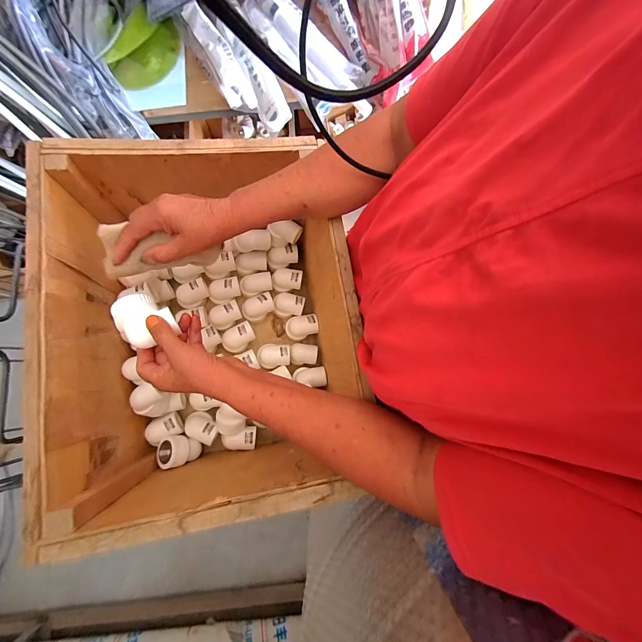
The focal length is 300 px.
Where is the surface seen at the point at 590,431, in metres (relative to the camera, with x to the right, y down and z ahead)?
(0.116, 0.048, 0.127)

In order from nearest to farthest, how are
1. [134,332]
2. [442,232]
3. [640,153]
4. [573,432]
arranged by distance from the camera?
[640,153] → [573,432] → [442,232] → [134,332]

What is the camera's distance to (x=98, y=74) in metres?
0.816

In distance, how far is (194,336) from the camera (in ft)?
1.217

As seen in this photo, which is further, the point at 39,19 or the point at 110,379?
the point at 39,19

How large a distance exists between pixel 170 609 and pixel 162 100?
1648mm

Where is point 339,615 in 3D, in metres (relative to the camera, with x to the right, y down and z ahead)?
(0.018, 0.284, 0.285)

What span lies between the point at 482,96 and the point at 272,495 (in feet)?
1.208

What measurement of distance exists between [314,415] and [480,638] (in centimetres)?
17.7

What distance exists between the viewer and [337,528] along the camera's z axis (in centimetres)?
41.5

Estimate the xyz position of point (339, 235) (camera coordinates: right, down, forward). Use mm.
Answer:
(23, -104, 362)

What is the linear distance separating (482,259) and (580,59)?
9.8 centimetres

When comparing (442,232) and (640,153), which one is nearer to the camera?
(640,153)

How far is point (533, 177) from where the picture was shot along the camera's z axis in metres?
0.149

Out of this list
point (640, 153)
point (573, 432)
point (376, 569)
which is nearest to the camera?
point (640, 153)

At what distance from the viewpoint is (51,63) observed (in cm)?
74.1

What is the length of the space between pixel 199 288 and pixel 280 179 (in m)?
0.255

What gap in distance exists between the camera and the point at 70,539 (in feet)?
0.848

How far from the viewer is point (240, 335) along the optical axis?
504 millimetres

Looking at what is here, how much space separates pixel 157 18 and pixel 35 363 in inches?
44.72

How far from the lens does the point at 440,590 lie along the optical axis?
21.0cm

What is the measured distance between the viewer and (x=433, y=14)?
3.014 ft

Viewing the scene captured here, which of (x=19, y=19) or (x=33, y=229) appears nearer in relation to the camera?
(x=33, y=229)
